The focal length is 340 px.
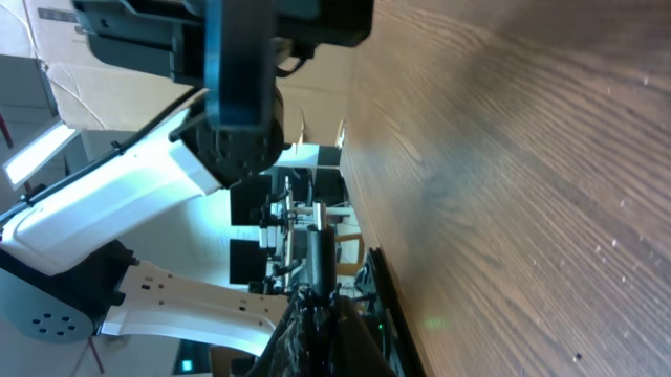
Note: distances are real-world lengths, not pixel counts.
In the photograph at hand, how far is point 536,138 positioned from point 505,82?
6.1cm

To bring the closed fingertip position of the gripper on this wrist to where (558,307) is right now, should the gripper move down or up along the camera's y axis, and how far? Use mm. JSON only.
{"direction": "down", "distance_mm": 46}

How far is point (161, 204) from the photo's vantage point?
27.1cm

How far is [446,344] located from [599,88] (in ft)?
0.916

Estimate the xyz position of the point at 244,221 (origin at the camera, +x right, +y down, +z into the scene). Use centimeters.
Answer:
(-71.8, 28.5, 279.1)

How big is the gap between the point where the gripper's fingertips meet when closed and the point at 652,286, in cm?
18.1

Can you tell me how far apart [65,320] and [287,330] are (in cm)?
35.3

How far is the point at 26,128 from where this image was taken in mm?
2821

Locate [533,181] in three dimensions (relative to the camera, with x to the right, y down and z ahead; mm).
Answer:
(148, -4, 250)

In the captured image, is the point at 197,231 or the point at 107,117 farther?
the point at 197,231

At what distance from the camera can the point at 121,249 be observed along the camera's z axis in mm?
366

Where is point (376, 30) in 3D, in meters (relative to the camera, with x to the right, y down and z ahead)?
(0.081, -0.284, 0.619)

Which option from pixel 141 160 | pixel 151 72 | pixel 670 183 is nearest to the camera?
pixel 670 183

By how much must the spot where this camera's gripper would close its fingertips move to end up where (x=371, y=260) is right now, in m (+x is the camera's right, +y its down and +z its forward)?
(0.065, 0.086, 0.465)

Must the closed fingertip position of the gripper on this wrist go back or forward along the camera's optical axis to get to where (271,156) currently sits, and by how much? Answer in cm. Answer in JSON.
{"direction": "forward", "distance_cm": 16.3}

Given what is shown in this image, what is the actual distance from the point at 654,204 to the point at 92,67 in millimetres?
893

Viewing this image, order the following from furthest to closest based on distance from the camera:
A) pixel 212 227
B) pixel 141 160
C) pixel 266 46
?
pixel 212 227 > pixel 141 160 > pixel 266 46

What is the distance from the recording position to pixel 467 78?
0.337 meters

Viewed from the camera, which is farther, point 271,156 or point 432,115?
point 432,115

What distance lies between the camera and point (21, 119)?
278.1cm

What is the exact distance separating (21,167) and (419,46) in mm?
2888

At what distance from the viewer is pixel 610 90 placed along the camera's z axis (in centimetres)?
19.5

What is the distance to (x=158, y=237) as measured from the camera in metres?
3.402

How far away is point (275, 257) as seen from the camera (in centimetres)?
260.5

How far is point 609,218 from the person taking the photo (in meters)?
0.193

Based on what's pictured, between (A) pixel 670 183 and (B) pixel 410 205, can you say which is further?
(B) pixel 410 205

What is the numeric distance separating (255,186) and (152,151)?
2.644 meters
